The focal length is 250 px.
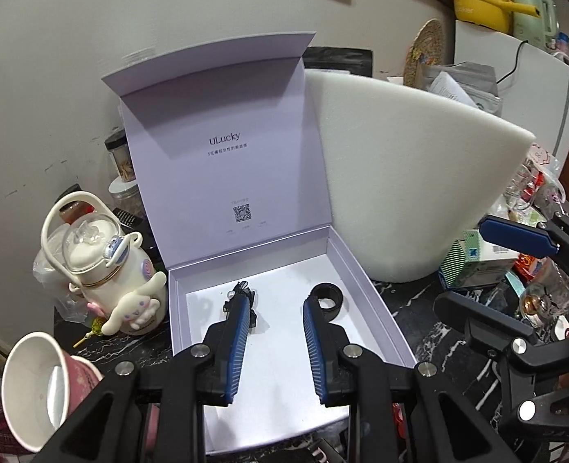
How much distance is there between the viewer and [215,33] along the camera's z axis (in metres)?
0.33

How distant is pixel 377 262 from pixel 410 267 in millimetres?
48

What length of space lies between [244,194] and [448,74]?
480 mm

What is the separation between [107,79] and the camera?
0.551 feet

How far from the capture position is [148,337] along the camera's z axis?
28.1cm

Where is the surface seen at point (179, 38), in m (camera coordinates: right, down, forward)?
(-0.173, -0.331, 0.306)

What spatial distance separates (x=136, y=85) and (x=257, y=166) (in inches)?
6.86

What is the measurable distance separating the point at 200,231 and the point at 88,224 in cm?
13.3

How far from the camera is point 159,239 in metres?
0.28

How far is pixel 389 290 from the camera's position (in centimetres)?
31.8

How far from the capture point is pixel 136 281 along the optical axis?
0.23 metres

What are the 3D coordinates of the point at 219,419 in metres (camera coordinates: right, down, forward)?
(-0.067, 0.201, 0.207)

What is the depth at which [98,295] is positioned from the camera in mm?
203

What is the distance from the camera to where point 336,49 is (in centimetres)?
26.8

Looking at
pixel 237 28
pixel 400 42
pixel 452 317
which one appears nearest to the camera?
pixel 452 317

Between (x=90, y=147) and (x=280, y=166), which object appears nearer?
(x=280, y=166)

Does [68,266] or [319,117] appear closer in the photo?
[68,266]

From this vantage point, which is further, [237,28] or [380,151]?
[237,28]

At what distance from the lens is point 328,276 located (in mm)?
339

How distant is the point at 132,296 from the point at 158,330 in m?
0.09

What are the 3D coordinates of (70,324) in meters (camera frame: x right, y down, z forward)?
(-0.354, 0.152, 0.280)

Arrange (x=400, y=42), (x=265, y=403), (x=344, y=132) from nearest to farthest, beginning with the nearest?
1. (x=265, y=403)
2. (x=344, y=132)
3. (x=400, y=42)

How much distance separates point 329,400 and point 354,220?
0.26 m
